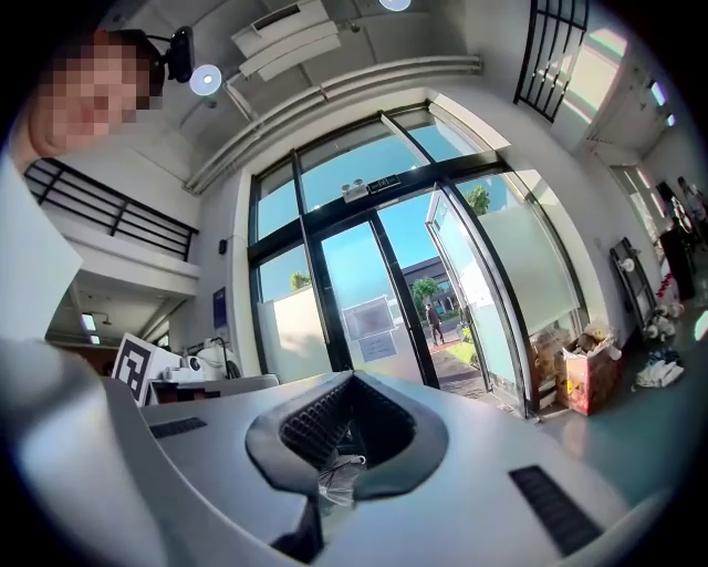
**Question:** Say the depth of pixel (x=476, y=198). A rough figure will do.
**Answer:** about 148 centimeters

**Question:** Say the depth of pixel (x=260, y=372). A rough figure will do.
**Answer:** about 151 centimeters

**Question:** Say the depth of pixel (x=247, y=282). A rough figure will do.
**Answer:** about 177 centimeters

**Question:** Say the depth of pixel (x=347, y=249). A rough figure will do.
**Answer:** about 166 centimeters

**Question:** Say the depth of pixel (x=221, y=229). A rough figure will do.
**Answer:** about 187 centimeters

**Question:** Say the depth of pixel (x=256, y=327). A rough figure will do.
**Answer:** about 168 centimeters

